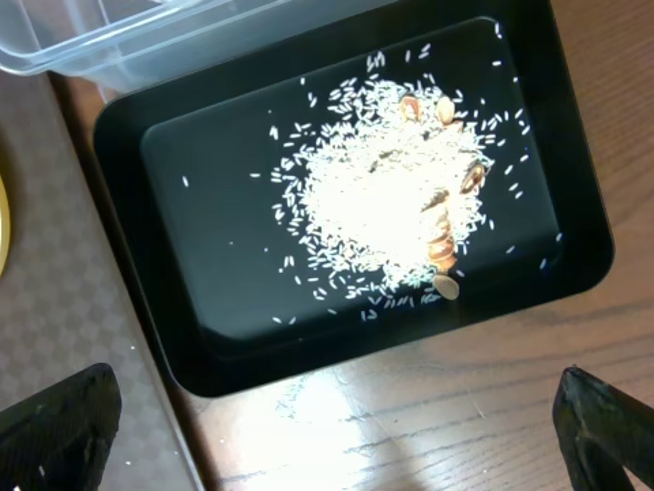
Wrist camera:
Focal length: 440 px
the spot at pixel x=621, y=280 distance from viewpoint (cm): 29.1
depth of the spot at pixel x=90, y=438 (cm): 8.6
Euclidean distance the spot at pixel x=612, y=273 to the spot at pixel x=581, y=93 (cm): 12.0
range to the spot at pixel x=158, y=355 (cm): 31.0
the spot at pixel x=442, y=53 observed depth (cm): 28.1
